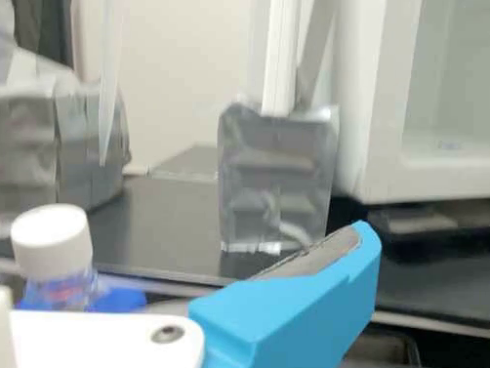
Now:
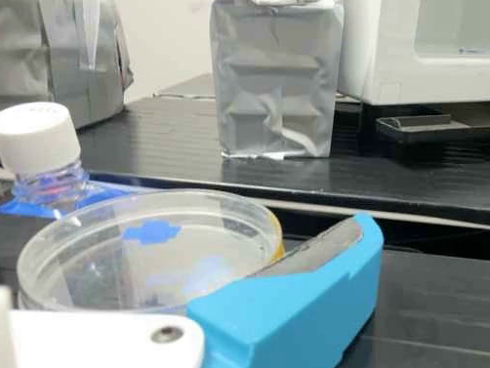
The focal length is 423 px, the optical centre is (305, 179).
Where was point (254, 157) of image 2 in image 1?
[252, 250]
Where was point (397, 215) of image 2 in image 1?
[388, 316]
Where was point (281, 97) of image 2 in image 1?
[280, 194]
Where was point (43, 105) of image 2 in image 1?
[61, 211]
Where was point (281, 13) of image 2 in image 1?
[283, 123]
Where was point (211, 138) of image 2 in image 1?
[209, 225]
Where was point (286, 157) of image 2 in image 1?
[282, 250]
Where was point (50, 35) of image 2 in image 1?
[62, 130]
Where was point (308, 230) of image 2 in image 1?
hidden
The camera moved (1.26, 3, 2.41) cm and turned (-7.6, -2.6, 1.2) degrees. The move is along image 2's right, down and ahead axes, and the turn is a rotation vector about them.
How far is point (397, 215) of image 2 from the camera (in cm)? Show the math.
Same point in image 1: (388, 316)
Lens distortion: small
With the camera's turn undone = (388, 316) rotated by (7.6, 2.6, -1.2) degrees = (407, 255)
Disparity in y = 255 - 215 = 40 px
Pixels from centre = 255 - 179 = 76 px
Depth = (focal length * move down - pixels from centre * move ahead) / disparity = (423 * 3 - 76 * 2.41) / 40 = (1269 - 183.16) / 40 = 1085.84 / 40 = 27.1 cm
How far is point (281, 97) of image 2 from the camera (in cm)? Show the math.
Same point in image 1: (280, 194)
Lens distortion: small
With the camera's turn undone = (280, 194) rotated by (7.6, 2.6, -1.2) degrees = (299, 138)
Disparity in y = 138 - 97 = 41 px
Pixels from centre = 138 - 179 = -41 px
Depth = (focal length * move down - pixels from centre * move ahead) / disparity = (423 * 3 - (-41) * 2.41) / 41 = (1269 - (-98.81)) / 41 = 1367.81 / 41 = 33.4 cm
